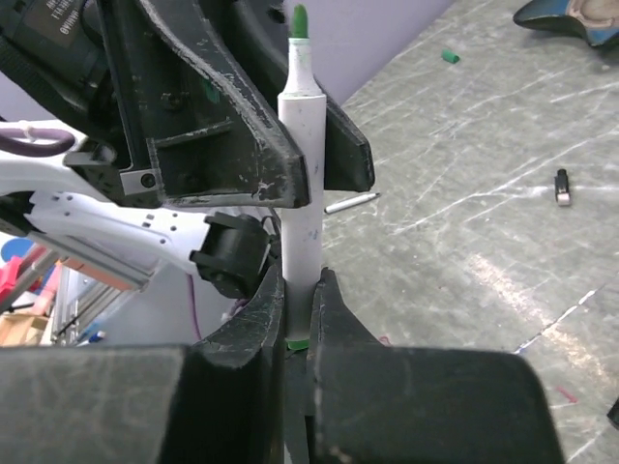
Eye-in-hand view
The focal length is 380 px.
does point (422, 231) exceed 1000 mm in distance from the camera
no
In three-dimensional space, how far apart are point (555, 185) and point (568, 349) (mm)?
165 mm
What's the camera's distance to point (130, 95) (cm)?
15 cm
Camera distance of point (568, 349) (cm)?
32 cm
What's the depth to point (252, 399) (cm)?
6 cm
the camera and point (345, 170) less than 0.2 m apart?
yes
